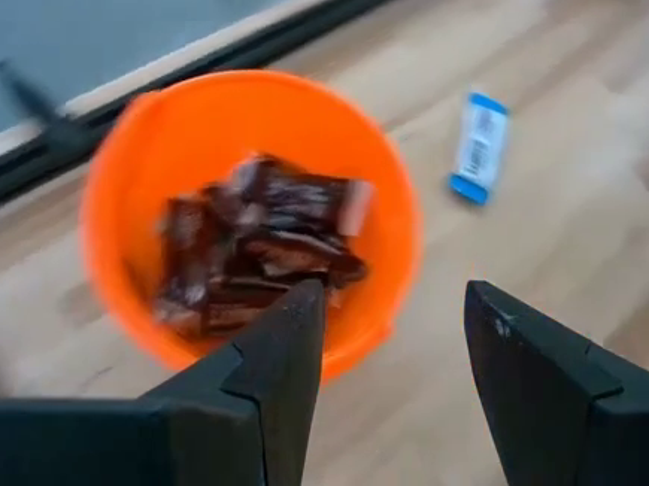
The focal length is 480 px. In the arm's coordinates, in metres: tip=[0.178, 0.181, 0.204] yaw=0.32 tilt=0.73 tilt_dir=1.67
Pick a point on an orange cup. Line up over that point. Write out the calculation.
Orange cup: pixel (227, 115)
Where the gripper would land: (332, 352)
Gap right in the picture ≈ -0.056 m
Gap up in the picture ≈ 0.121 m
Picture right, in the arm's axes = (cos(yaw), sin(yaw)) = (cos(0.32), sin(0.32)) = (0.949, 0.315)
Picture up, in the arm's axes = (-sin(yaw), cos(yaw)) = (-0.315, 0.949)
Move = gap right × picture right + gap up × picture up = -0.056 × (0.949, 0.315) + 0.121 × (-0.315, 0.949) = (-0.091, 0.097) m
Target = tip + move = (0.178, 0.181) + (-0.091, 0.097) = (0.087, 0.278) m
Length of the move = √((-0.091)² + 0.097²) = 0.133 m
Lined up already (within 0.02 m)? 0.133 ≥ 0.02, so no
